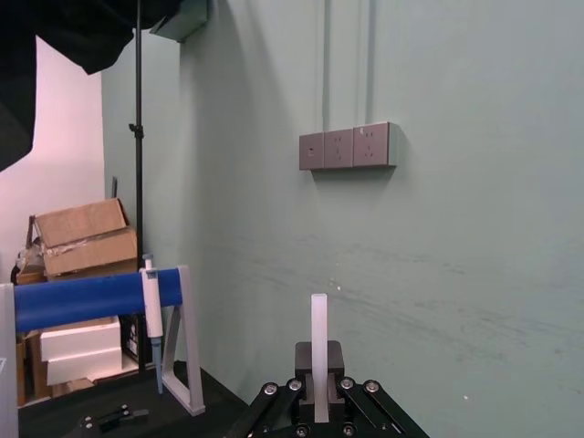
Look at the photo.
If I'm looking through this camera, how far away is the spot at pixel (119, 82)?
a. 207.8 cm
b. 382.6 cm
a
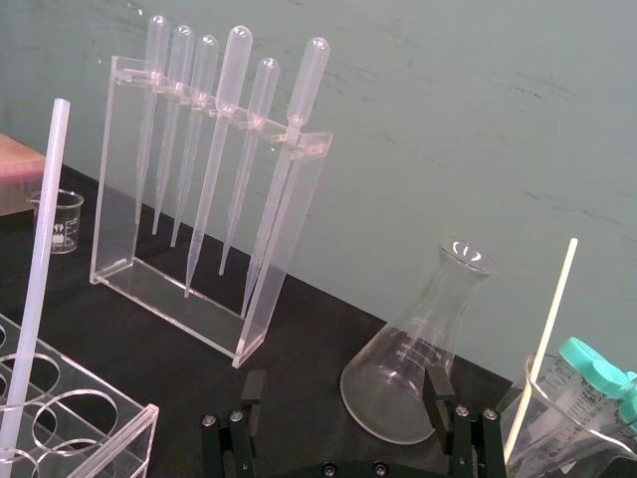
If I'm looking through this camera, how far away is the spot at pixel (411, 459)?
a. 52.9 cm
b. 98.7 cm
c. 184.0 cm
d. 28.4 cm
d
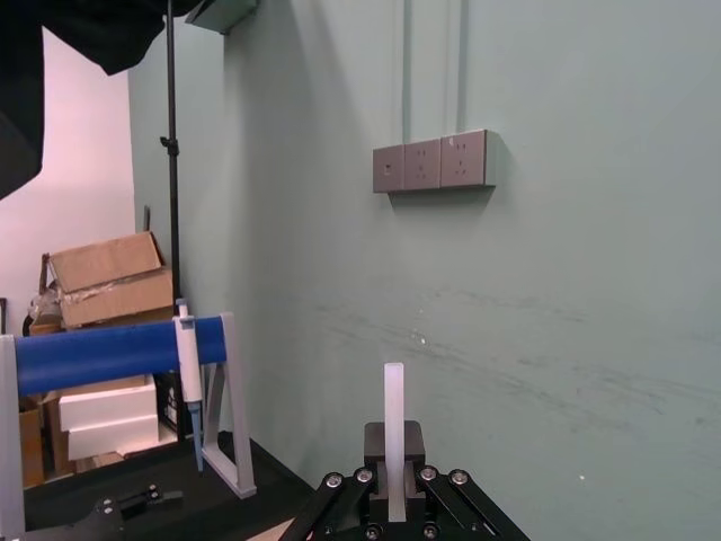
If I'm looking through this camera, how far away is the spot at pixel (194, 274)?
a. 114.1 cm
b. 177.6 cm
b
